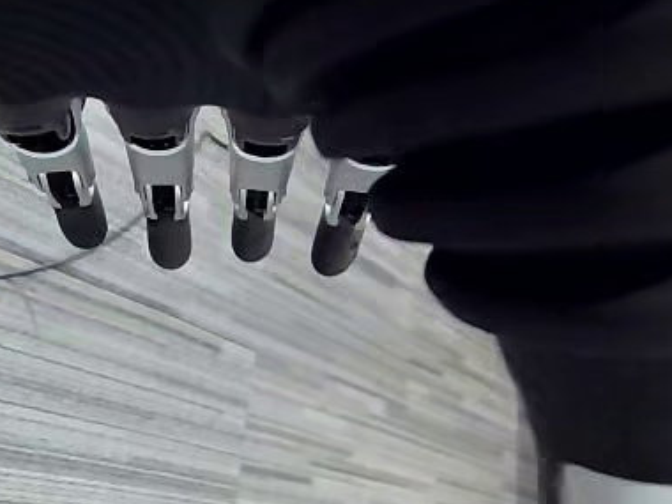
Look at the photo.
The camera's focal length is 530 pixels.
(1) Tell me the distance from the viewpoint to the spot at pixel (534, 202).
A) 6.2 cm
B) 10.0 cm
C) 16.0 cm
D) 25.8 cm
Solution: A
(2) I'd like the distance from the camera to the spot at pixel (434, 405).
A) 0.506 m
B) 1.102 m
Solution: B
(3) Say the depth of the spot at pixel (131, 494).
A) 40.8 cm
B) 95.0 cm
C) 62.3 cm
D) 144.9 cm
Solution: C
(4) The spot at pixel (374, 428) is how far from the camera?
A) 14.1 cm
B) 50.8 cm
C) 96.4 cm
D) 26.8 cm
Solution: C
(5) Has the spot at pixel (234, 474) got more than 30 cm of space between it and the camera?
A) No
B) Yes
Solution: B
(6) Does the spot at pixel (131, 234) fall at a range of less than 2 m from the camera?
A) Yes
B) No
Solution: A
